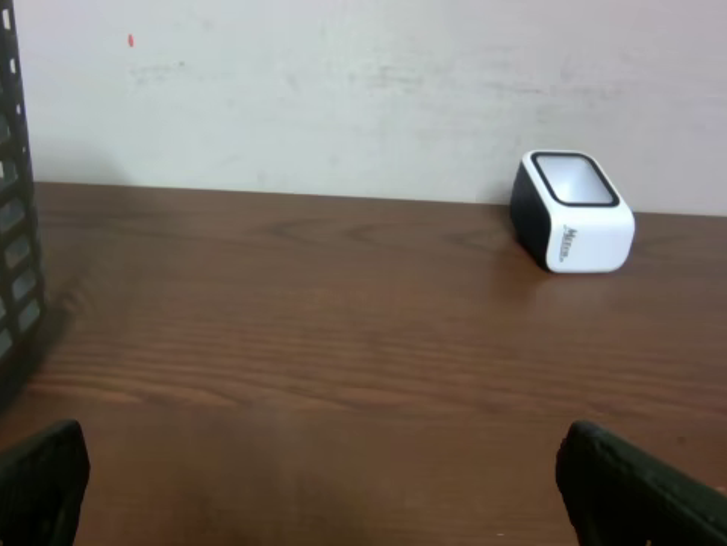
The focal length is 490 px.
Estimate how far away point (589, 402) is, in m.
0.34
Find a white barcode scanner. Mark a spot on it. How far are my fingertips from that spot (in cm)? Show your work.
Where the fingertips would meet: at (317, 447), depth ≈ 9.5 cm
White barcode scanner: at (573, 213), depth ≈ 45.7 cm
Forward = object depth - fingertip depth = 45.7 - 9.5 = 36.2 cm
Right of the fingertips ≈ 23.5 cm
Down from the fingertips ≈ -9.0 cm
Total distance = √(forward² + right² + down²) = √(36.2² + 23.5² + (-9.0)²) = 44.1 cm
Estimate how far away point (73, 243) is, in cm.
47.8
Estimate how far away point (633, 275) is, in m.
0.49
